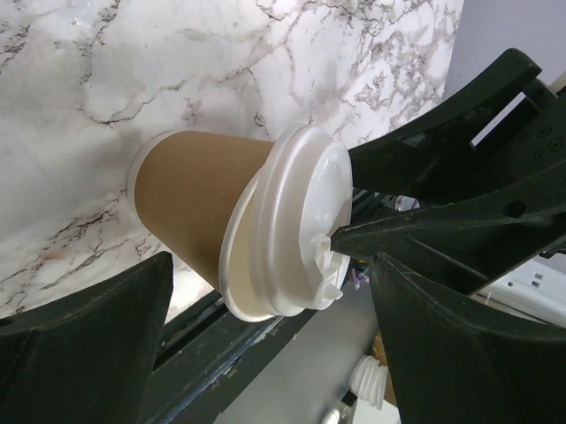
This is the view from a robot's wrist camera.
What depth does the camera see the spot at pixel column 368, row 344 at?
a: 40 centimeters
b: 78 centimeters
b

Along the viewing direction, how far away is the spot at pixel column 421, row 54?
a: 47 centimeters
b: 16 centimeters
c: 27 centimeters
a

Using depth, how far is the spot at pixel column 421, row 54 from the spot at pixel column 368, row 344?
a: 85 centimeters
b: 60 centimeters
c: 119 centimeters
b

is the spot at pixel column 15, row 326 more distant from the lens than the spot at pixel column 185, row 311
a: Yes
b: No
b

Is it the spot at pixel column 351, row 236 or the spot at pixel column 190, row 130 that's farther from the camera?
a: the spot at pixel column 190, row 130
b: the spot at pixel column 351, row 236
a

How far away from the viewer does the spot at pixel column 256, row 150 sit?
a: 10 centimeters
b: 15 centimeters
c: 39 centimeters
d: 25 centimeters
b

